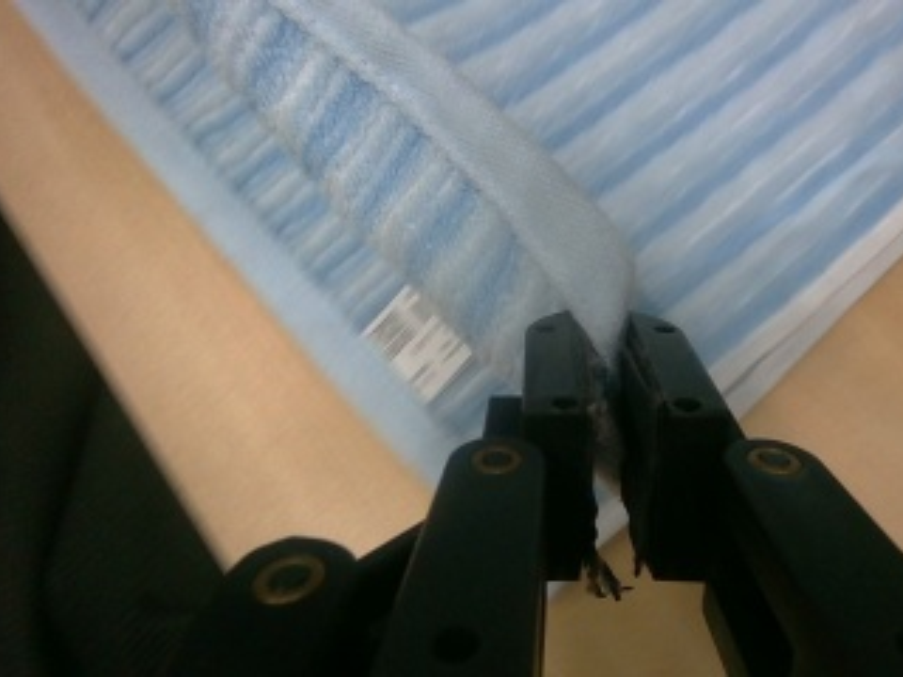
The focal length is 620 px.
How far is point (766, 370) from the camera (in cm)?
16.5
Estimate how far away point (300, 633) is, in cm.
5.0
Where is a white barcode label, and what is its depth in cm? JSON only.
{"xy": [421, 345], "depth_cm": 15.1}
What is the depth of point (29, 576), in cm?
16.0
